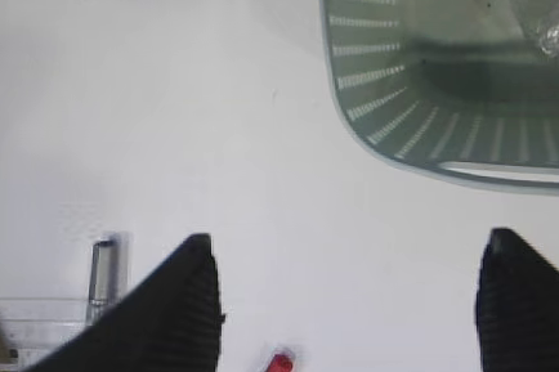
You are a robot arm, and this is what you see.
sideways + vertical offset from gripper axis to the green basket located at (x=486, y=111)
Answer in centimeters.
right by 7.0 centimeters / down by 4.7 centimeters

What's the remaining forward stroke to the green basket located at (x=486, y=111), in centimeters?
approximately 16.8 centimeters

